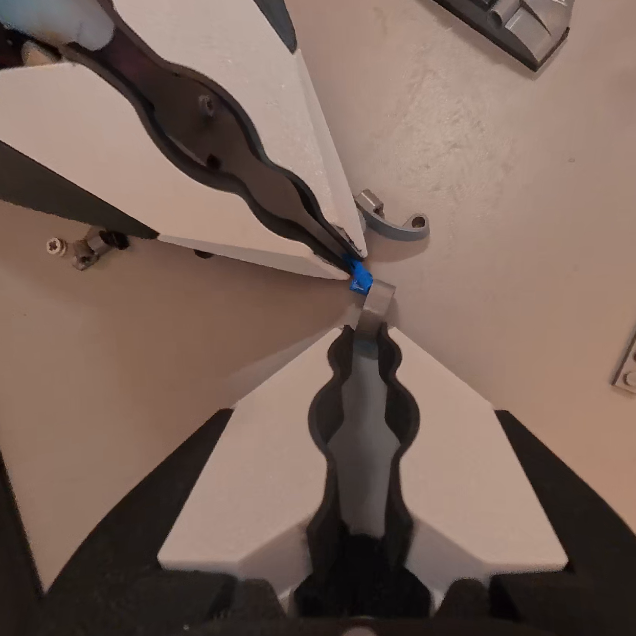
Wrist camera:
Q1. If I'm looking through this camera, how far away is the blue pin near (359, 279)? Give it in millimetres. A rough figure will do.
A1. approximately 152 millimeters

Q2. If I'm looking through this camera, how far away is the surface at (399, 405)? Give it in millimetres. A rough figure will do.
A2. approximately 102 millimeters

Q3. If I'm looking through this camera, how far away is the surface at (383, 296)? Give it in millimetres. A rough figure will do.
A3. approximately 143 millimeters

Q4. If I'm looking through this camera, how far away is the surface at (232, 61)? Give it in millimetres. A rough figure will do.
A4. approximately 111 millimeters

Q5. If I'm looking through this camera, how far away is the surface at (149, 137)? Give it in millimetres. A rough figure will do.
A5. approximately 114 millimeters

Q6. If I'm looking through this camera, how far away is the surface at (474, 336)? Give it in millimetres. A rough figure will do.
A6. approximately 144 millimeters

Q7. depth of the surface at (228, 211)
Give it in millimetres. A rough figure will do.
A7. approximately 126 millimeters

Q8. depth of the surface at (557, 245)
Give it in millimetres. A rough figure will do.
A8. approximately 140 millimeters

